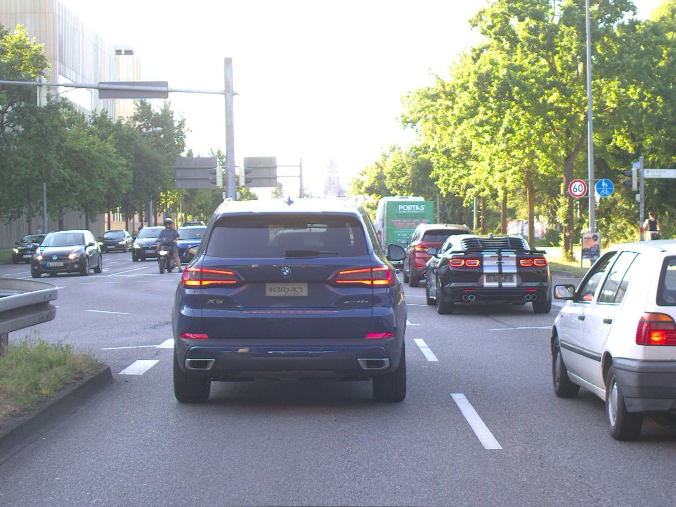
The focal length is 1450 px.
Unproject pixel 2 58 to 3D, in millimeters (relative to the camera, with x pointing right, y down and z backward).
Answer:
(-14520, -8400, -62627)

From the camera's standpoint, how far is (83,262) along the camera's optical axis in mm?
45076

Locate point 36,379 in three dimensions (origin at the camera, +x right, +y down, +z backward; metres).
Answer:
(-2.52, 1.05, -12.13)

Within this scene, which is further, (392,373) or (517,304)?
(517,304)

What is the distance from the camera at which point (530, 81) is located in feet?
164

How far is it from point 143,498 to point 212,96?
33351mm

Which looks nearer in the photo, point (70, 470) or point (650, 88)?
point (70, 470)

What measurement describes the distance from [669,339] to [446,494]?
193 centimetres

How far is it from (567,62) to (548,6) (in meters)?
3.26

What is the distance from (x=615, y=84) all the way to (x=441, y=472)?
4348 centimetres

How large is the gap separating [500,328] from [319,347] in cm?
1060

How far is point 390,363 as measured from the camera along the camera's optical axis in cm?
1115

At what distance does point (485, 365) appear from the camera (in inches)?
633

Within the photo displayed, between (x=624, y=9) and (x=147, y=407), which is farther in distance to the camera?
(x=624, y=9)

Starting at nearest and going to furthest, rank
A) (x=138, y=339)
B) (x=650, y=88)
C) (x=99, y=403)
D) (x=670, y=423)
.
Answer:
(x=670, y=423) → (x=99, y=403) → (x=138, y=339) → (x=650, y=88)

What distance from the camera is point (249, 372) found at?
11.0 metres

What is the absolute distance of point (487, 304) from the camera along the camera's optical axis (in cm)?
2317

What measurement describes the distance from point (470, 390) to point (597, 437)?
298cm

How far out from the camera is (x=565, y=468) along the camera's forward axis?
30.9 feet

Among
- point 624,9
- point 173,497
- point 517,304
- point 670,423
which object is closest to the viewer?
point 173,497

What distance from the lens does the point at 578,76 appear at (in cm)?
5361

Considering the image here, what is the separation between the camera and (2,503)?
8.25 m

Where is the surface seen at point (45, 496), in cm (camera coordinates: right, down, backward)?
(-171, 141, -845)
